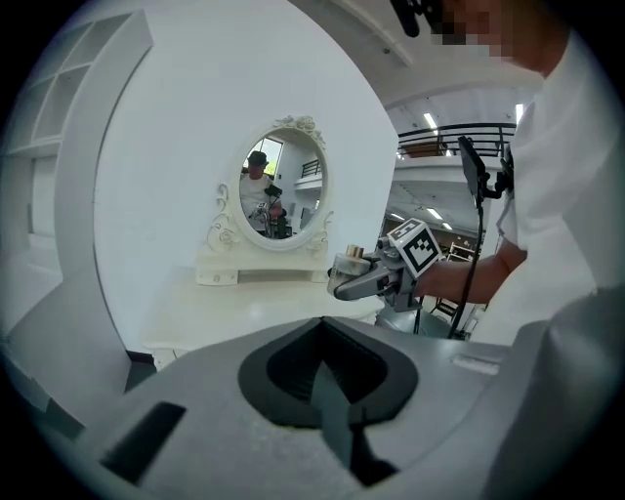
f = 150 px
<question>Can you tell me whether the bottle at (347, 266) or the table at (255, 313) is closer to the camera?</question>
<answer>bottle</answer>
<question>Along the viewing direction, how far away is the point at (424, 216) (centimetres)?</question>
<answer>543.2</answer>
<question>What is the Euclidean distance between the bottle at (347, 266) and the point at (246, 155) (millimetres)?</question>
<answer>740</answer>
